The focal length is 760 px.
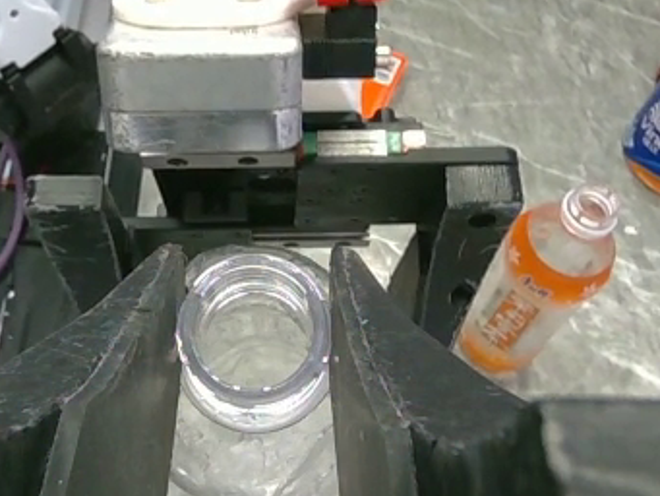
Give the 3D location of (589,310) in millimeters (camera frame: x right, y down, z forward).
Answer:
(213, 50, 649)

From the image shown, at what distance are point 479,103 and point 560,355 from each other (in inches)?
9.86

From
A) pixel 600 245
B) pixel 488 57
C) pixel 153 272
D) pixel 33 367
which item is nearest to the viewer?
pixel 33 367

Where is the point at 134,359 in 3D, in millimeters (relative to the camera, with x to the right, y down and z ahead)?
(-24, 13, 93)

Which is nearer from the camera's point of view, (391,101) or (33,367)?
(33,367)

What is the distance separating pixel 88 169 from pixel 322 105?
0.54m

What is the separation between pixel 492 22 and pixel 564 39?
75 millimetres

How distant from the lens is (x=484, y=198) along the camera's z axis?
203 mm

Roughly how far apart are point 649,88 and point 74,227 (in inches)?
27.17

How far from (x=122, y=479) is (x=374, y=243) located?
573mm

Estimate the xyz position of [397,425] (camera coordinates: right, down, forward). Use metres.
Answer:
(0.006, 0.015, 0.068)

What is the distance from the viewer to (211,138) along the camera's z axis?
15.7 cm

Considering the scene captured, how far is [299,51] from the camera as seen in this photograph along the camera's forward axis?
15.1cm

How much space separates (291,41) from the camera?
15.1cm

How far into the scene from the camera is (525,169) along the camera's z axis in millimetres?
706

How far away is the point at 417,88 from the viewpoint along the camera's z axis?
73.8 cm

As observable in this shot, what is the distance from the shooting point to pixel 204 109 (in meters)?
0.15

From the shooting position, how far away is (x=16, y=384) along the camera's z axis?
3.19 inches

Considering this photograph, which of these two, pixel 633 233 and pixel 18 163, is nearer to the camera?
pixel 18 163

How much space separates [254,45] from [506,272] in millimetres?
372

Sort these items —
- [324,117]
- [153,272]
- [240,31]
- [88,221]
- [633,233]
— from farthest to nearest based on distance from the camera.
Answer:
[633,233] → [88,221] → [324,117] → [240,31] → [153,272]

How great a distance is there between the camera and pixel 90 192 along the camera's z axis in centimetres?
20.2
